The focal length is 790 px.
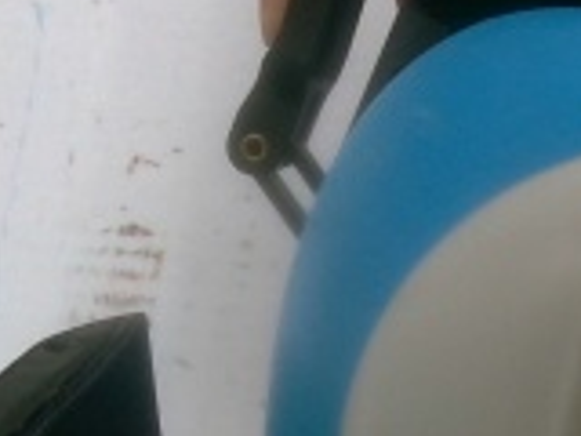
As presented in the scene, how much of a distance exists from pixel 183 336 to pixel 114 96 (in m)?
0.12

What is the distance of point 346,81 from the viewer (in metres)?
0.39

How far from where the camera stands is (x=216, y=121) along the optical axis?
401mm

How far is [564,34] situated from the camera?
0.282ft

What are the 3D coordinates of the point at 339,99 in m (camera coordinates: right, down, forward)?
(0.025, -0.057, 0.392)

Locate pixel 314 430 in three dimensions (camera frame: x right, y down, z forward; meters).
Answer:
(0.003, 0.022, 0.082)

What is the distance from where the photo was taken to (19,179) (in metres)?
0.41

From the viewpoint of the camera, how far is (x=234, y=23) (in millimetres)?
409

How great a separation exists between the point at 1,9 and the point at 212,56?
0.350 ft

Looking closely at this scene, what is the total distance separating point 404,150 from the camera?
87 mm

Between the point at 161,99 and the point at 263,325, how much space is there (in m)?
0.12

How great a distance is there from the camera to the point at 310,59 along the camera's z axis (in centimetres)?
14.3

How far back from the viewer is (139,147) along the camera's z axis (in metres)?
0.40

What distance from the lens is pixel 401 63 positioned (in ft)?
0.45

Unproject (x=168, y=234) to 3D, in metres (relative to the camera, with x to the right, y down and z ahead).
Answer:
(-0.057, 0.009, 0.394)
